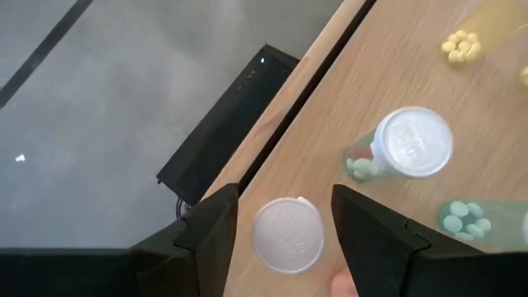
<question>Using top-left origin pixel coordinates, which of the white cap at 411,147 or the bottle at 488,223 has the maximum vertical coordinate?</question>
<answer>the bottle</answer>
<question>Relative to the bottle at 488,223, does the gripper go toward or away from it when sliding slightly left in the camera's view?</question>
<answer>away from</answer>
<question>For a time-of-flight sensor at the lens, would the white cap at 411,147 or the bottle at 488,223 return its echo later? Answer the bottle at 488,223 or the white cap at 411,147.</question>
<answer>the bottle</answer>
<question>Is the bottle at 488,223 inside a full-height crop that spans from the image's right edge to the gripper?</question>
<answer>yes</answer>
<question>Rejecting the object shown lower in the frame, which of the bottle at 488,223 or the white cap at 411,147 would be chosen?</question>
<answer>the white cap</answer>
